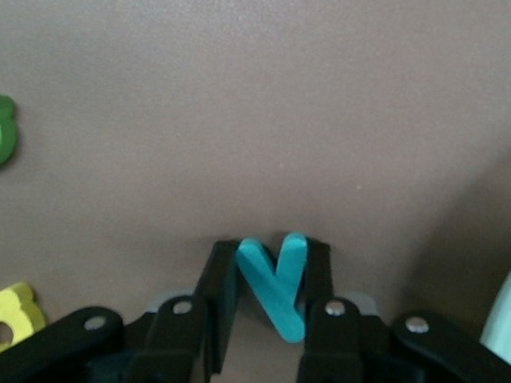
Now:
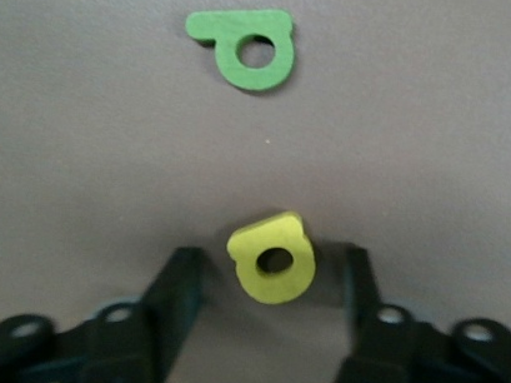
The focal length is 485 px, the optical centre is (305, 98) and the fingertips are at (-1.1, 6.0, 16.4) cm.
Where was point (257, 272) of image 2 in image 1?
out of view
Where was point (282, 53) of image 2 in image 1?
out of view
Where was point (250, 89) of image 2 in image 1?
out of view
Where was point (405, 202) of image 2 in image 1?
[132, 266]
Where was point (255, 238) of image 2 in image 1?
out of view
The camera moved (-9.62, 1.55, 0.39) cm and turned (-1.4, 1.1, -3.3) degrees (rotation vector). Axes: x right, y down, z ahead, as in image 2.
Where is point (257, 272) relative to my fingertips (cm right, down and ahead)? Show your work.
In image 1: out of view, so can't triangulate
Depth ~ 14.8 cm
Right of the camera = (x - centre x) * depth / focal length = (257 - 305) * 14.8 / 485 = -1.5 cm
Down from the camera = (y - centre y) * depth / focal length = (272 - 98) * 14.8 / 485 = 5.3 cm
Offset = (right, down, depth) - fingertips = (-1.5, 5.3, 14.8) - (-1.1, 6.0, 16.4) = (-0.4, -0.7, -1.6) cm
Is that point where the fingertips would close? yes
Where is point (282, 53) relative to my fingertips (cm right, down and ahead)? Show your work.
In image 1: out of view, so can't triangulate
Depth ~ 14.6 cm
Right of the camera = (x - centre x) * depth / focal length = (282 - 305) * 14.6 / 485 = -0.7 cm
Down from the camera = (y - centre y) * depth / focal length = (53 - 98) * 14.6 / 485 = -1.4 cm
Offset = (right, down, depth) - fingertips = (-0.7, -1.4, 14.6) - (-1.1, 6.0, 16.4) = (0.4, -7.4, -1.8) cm
Is that point where the fingertips would close? no
